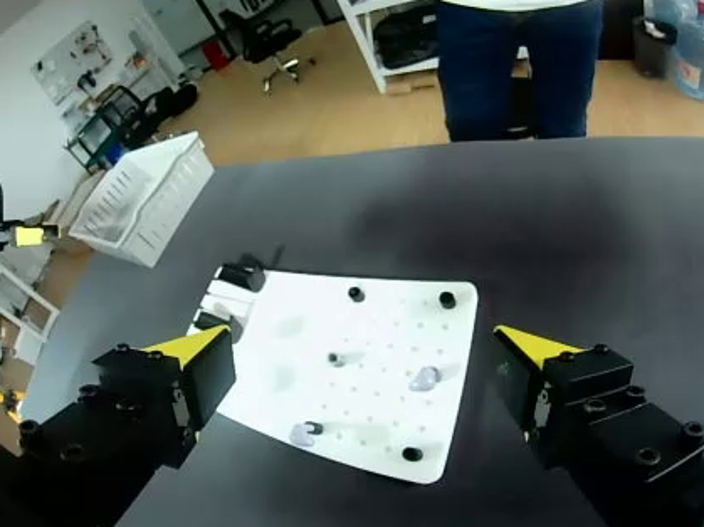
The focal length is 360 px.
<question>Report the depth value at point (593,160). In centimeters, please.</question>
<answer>28.2 cm</answer>
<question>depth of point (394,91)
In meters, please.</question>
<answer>1.914 m</answer>
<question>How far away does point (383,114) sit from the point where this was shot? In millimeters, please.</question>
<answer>1848 mm</answer>
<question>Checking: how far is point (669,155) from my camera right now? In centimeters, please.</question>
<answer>23.8 cm</answer>
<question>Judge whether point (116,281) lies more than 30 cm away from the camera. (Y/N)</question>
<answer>Y</answer>
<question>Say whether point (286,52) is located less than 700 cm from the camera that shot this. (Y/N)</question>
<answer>Y</answer>
